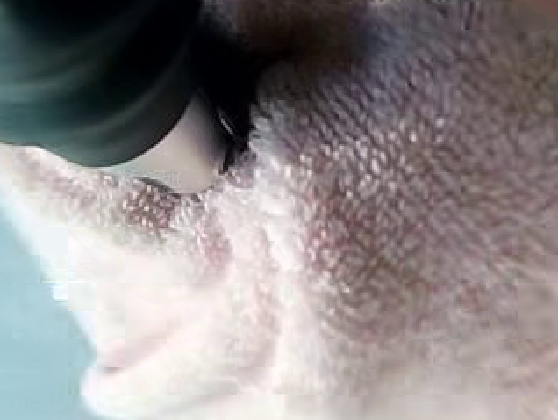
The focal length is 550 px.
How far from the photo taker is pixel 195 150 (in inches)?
3.08

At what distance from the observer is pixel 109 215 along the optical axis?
101mm

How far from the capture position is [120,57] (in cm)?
6.2

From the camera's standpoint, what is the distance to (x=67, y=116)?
0.067 metres

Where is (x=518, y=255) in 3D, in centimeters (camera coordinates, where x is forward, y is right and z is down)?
(12.0, 5.1, 0.9)

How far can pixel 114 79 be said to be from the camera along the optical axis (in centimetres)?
6.5

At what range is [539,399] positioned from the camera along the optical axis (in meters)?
0.140

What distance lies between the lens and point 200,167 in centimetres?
8.2

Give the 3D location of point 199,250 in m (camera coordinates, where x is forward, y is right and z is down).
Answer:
(0.102, -0.015, 0.007)

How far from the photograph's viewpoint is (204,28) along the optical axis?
0.273 ft

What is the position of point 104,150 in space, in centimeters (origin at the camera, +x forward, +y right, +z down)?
(8.0, -2.6, -0.9)

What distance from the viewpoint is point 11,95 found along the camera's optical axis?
0.060 meters
